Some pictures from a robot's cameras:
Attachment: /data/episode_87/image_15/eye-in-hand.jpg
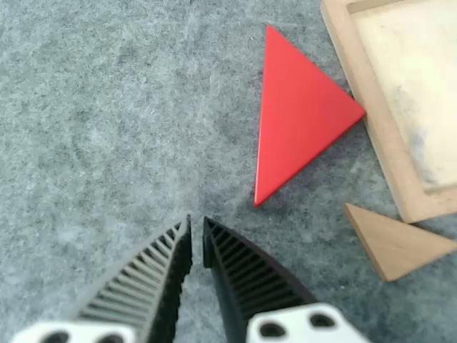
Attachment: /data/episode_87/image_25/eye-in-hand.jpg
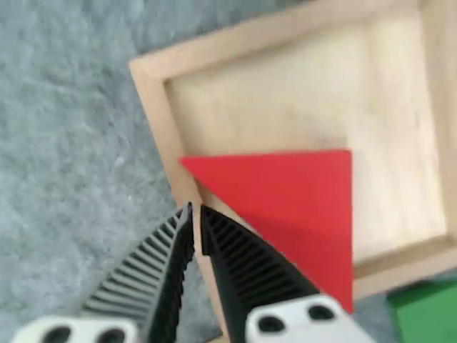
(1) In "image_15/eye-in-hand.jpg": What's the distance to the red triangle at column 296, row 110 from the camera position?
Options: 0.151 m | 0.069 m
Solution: 0.151 m
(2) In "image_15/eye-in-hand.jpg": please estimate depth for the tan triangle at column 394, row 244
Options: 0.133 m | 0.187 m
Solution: 0.133 m
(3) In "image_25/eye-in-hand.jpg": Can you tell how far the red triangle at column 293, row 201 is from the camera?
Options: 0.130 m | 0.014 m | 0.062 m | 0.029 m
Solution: 0.130 m
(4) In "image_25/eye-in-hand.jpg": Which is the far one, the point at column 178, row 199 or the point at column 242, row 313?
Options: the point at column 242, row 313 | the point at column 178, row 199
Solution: the point at column 178, row 199
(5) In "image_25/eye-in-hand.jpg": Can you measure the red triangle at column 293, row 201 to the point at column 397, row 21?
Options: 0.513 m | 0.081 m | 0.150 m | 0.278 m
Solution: 0.081 m
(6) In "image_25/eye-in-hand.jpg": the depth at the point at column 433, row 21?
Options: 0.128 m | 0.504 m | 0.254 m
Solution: 0.128 m
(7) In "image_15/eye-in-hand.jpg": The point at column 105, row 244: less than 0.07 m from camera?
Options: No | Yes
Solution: No
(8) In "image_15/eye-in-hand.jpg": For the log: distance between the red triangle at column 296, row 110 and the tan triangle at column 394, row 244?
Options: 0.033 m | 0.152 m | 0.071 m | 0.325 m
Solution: 0.071 m
